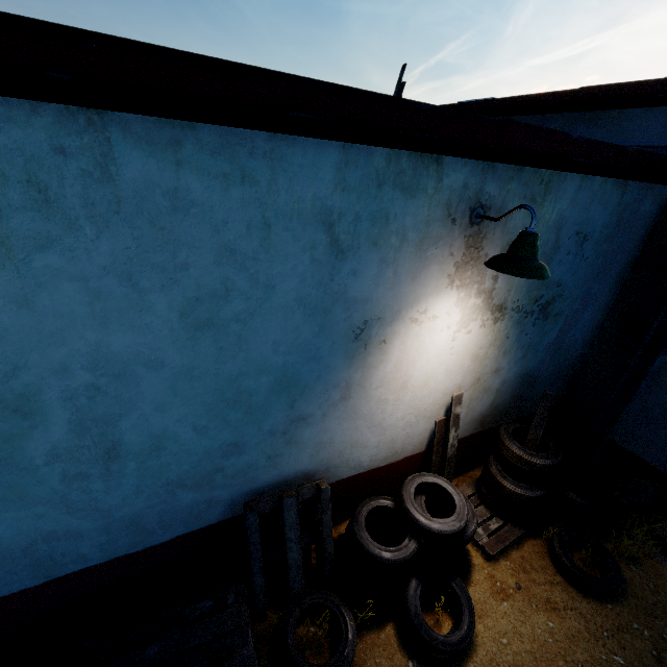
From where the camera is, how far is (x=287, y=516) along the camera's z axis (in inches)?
120

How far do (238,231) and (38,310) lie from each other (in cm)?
112

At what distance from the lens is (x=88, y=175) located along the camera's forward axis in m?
1.59

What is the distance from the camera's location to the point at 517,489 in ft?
12.5

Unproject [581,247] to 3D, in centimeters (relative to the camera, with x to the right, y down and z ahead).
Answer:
(266, -93, 359)

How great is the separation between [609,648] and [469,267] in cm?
388

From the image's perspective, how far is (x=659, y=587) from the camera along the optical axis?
374 centimetres

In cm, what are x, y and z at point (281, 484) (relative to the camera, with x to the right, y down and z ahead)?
(-50, 146, 324)

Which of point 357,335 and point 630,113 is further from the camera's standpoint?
point 630,113

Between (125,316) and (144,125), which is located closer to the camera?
(144,125)

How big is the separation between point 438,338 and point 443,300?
0.40 m

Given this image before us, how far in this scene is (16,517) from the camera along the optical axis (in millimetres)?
2217

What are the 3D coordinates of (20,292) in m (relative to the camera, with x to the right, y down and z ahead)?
(-1.58, -0.21, 1.68)

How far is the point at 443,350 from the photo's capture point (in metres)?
3.38

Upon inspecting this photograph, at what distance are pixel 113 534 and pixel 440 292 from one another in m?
3.34

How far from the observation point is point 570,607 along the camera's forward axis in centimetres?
348

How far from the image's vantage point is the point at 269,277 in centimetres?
221

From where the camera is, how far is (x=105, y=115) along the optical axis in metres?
1.52

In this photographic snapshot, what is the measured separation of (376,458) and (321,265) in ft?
7.90

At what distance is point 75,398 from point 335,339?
1753 mm

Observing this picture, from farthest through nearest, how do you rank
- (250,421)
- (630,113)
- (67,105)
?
(630,113) > (250,421) > (67,105)

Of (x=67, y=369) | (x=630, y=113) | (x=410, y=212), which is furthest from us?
(x=630, y=113)

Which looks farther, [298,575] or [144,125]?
[298,575]
